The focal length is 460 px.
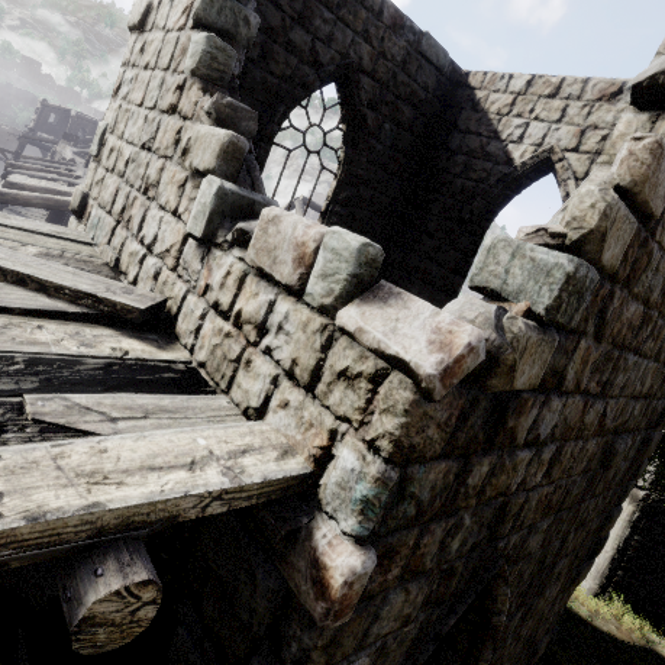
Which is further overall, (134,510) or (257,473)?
(257,473)

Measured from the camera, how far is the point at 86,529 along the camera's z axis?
1773mm

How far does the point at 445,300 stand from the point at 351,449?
22.0 ft

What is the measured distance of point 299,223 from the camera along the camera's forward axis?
2738 millimetres

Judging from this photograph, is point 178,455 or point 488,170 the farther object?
point 488,170

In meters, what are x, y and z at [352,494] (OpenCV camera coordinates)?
(0.11, 0.76, 2.25)

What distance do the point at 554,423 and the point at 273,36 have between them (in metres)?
6.23

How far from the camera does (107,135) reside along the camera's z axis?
5769 mm

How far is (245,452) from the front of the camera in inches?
95.1

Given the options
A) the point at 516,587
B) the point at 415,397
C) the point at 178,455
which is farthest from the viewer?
the point at 516,587

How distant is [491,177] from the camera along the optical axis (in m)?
8.02

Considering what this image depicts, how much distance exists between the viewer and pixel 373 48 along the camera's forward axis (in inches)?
289

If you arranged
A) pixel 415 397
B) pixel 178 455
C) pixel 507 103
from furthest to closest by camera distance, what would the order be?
pixel 507 103 → pixel 178 455 → pixel 415 397

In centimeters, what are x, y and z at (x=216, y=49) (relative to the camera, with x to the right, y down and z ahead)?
(-102, -252, 402)

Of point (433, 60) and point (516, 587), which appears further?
point (433, 60)

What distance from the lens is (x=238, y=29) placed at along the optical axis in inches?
170

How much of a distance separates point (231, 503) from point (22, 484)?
2.62ft

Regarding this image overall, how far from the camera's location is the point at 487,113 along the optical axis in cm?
821

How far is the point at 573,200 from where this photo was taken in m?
2.47

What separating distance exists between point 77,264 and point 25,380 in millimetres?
2532

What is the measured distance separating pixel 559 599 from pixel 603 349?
4.65 m

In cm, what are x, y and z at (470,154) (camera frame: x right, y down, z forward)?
(262, -338, 840)

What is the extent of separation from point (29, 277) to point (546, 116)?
25.3ft
